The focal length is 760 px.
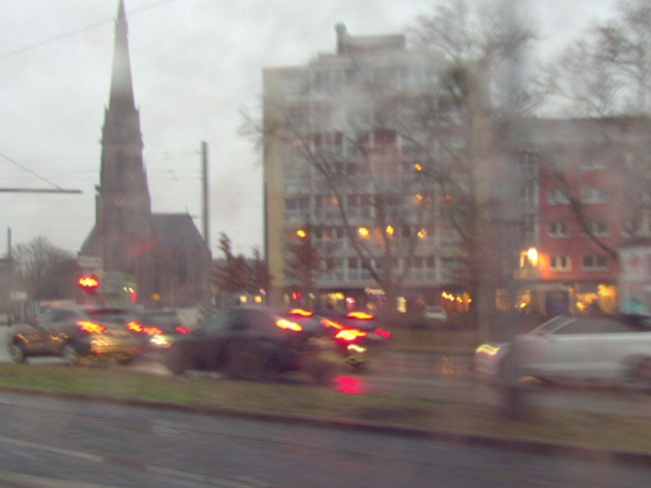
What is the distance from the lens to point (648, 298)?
29727mm

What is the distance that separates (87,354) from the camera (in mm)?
18429

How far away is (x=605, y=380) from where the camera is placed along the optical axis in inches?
526

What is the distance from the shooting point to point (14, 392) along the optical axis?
13.4 metres

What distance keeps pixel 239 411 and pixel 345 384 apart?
5.13m

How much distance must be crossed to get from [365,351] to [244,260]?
29.7 meters

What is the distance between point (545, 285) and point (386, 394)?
1858 inches

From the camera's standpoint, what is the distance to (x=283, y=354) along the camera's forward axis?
45.6 ft

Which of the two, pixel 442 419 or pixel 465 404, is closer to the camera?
pixel 442 419

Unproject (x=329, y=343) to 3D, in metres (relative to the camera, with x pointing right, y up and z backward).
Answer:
(0.08, -1.86, -14.36)

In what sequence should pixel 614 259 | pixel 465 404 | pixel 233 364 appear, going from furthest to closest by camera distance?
pixel 614 259, pixel 233 364, pixel 465 404

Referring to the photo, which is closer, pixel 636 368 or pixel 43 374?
pixel 636 368

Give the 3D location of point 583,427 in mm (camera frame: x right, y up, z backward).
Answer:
(2876, -1988, -8309)

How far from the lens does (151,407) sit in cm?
1094

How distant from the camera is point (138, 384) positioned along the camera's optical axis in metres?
13.9

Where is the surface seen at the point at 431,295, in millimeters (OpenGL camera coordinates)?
(9399, -4517, -67040)

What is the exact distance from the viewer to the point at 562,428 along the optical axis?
8.33m

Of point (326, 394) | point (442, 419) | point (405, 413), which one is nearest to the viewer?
point (442, 419)

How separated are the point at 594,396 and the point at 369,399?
15.3 feet

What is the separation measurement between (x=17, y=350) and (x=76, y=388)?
26.1 feet

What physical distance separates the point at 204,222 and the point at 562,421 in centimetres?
3355

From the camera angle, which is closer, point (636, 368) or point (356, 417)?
point (356, 417)

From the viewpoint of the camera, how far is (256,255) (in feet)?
181
